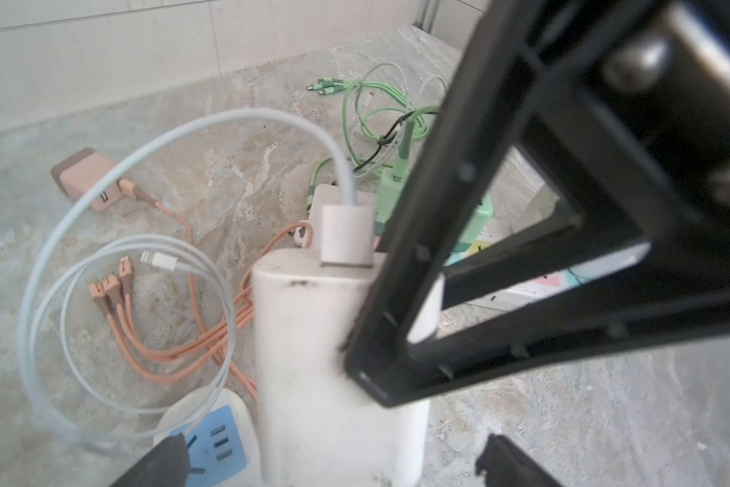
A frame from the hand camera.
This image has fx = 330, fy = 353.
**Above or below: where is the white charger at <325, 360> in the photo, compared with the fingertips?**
above

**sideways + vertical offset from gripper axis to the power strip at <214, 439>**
left 6.4 centimeters / down 7.5 centimeters

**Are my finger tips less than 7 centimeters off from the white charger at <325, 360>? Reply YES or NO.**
YES

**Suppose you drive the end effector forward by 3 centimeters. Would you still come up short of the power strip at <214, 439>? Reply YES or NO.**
YES

